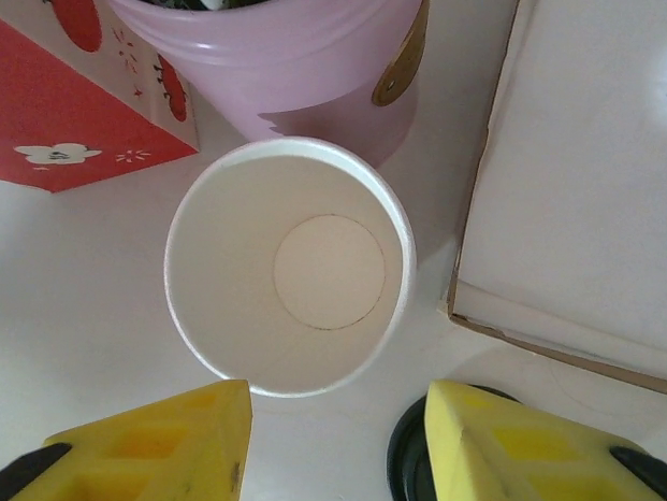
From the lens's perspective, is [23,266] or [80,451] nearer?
[80,451]

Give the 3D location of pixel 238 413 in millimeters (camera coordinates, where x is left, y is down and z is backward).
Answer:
(19, 33, -85)

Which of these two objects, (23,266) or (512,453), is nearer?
(512,453)

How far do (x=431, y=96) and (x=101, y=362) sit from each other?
0.850ft

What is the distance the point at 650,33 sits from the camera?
189 mm

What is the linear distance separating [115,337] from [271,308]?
11.7 cm

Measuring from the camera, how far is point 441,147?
241mm

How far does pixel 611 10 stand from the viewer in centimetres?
19.2

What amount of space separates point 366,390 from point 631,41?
21.5cm

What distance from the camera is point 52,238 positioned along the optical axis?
0.277 metres

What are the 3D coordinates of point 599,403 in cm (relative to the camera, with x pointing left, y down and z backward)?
(-13.8, 7.9, -21.7)

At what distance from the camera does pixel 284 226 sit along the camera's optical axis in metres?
0.234

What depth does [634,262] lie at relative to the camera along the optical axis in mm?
192

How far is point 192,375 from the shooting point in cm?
25.4

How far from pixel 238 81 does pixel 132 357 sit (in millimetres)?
201

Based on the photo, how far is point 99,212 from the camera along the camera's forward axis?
27.3 cm

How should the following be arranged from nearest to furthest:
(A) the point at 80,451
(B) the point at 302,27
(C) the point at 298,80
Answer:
(A) the point at 80,451 → (B) the point at 302,27 → (C) the point at 298,80

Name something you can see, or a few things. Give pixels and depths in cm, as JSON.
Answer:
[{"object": "flat black lid", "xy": [410, 454], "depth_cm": 22.0}, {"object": "white box", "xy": [571, 174], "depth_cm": 19.7}, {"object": "pink cup", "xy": [283, 56], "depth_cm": 11.5}, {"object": "kraft paper cup", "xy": [290, 266], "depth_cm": 25.0}]
